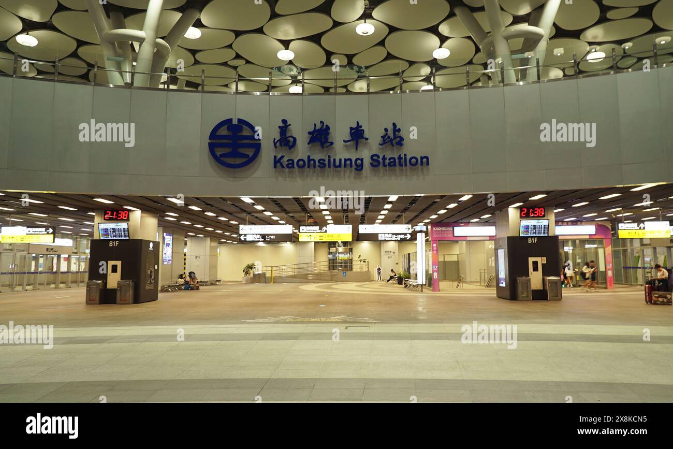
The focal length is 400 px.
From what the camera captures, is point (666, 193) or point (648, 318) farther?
point (666, 193)

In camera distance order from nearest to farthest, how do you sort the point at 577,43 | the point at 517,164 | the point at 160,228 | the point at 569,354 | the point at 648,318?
1. the point at 569,354
2. the point at 648,318
3. the point at 517,164
4. the point at 577,43
5. the point at 160,228

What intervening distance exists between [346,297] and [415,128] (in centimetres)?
886

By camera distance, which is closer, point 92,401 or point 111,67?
point 92,401

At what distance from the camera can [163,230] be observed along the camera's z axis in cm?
2550

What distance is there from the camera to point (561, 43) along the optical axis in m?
20.3

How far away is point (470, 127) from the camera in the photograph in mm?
13492

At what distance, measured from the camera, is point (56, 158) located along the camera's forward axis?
12930mm

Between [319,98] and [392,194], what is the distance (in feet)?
14.1

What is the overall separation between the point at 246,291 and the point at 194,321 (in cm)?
1301

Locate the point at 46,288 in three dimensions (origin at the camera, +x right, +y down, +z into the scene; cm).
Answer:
(-2043, 452, 2786)

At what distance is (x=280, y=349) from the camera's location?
7375mm

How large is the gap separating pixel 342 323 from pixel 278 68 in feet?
34.2

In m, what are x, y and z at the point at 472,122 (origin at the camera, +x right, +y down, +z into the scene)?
(4.65, -3.46, 13.48)

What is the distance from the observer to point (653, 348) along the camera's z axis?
7.09m

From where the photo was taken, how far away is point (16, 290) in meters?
25.5

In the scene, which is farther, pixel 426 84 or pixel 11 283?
pixel 11 283

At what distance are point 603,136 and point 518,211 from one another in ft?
15.3

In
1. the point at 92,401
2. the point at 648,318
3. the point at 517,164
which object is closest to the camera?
the point at 92,401

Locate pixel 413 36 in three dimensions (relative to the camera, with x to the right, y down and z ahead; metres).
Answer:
(3.75, -9.10, 19.16)

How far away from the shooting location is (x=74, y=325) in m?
10.5

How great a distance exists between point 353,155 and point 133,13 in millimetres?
11510

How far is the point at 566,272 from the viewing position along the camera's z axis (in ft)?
74.9
